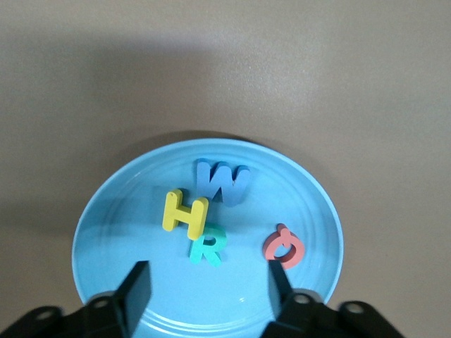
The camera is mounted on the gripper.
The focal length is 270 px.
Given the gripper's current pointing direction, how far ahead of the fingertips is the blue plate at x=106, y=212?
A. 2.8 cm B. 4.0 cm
A
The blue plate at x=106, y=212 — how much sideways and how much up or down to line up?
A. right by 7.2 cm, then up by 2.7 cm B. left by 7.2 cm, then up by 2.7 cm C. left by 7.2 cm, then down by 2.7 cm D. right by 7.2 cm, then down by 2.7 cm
B
